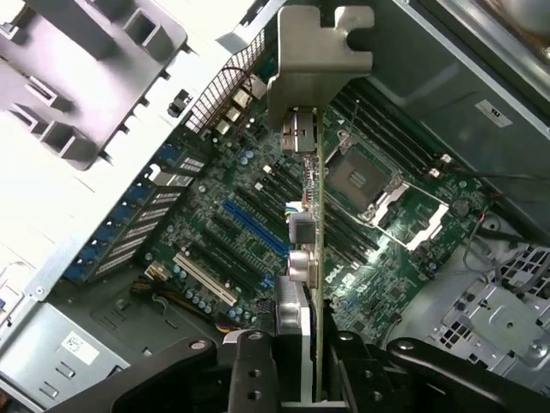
how far is it the empty CPU socket at [359, 175] to the silver end bracket at [317, 70]
(in mm)
Answer:
308 millimetres.
Of the silver end bracket at [317, 70] and pixel [205, 287], which sits deeper in the scene?
Answer:
Pixel [205, 287].
What's the camera depth reading for the motherboard at [258, 259]? (in mm)
Answer:
392 millimetres.
How far does the empty CPU socket at [359, 175] lie from the point of view of this shot? (in mm)
Answer:
386 millimetres.
Which of these two is further from the camera: pixel [136, 243], pixel [449, 389]?
Answer:
Pixel [136, 243].
Work out which of pixel [241, 283] and pixel [186, 349] is closer to the camera.
Answer:
Pixel [186, 349].
please estimate depth for pixel [511, 89]
(in mm)
Answer:
238 millimetres.
